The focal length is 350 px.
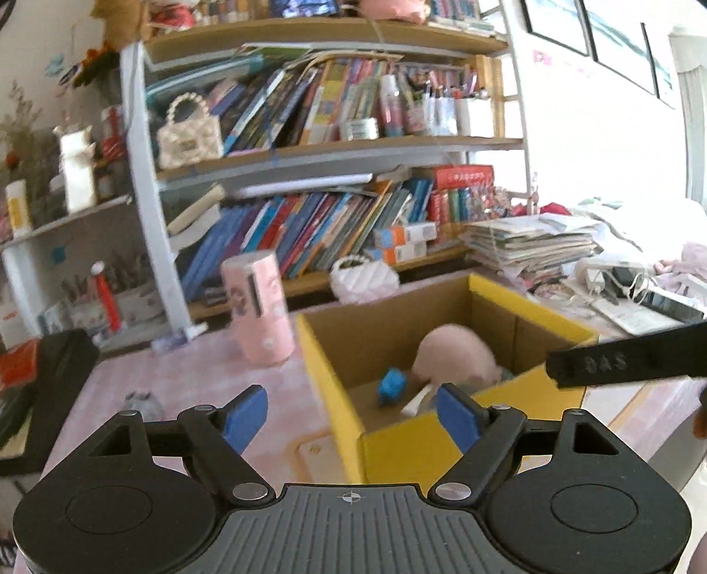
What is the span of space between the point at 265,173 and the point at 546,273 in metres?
0.69

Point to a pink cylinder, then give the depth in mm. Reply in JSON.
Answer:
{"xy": [257, 307], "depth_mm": 488}

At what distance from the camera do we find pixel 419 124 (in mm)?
737

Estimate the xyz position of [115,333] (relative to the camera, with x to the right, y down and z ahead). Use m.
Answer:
(-0.559, 0.100, 0.669)

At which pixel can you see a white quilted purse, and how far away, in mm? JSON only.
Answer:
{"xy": [363, 277], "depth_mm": 715}

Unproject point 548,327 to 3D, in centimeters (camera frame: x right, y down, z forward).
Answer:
(20.8, 4.1, 32.7)

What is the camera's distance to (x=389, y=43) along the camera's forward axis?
73.6 cm

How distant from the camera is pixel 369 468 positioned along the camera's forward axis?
8.31 inches

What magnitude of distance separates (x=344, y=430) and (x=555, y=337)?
0.23 meters

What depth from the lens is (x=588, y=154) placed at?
4.474 feet

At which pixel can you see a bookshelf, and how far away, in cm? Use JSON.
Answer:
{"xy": [329, 228], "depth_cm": 80.3}

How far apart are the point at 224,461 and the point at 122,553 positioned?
3.5 cm

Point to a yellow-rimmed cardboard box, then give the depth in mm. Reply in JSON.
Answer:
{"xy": [535, 309], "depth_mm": 344}

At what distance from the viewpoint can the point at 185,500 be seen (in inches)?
2.01

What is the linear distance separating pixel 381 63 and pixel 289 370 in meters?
0.73

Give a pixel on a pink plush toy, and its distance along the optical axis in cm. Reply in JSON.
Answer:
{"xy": [454, 353], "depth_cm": 37.0}

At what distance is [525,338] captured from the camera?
14.37 inches

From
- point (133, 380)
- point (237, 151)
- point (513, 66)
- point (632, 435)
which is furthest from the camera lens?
point (513, 66)

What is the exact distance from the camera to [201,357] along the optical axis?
567 millimetres

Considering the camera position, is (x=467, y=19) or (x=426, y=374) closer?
(x=426, y=374)

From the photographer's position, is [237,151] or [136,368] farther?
[237,151]

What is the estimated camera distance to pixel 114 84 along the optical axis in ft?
2.00
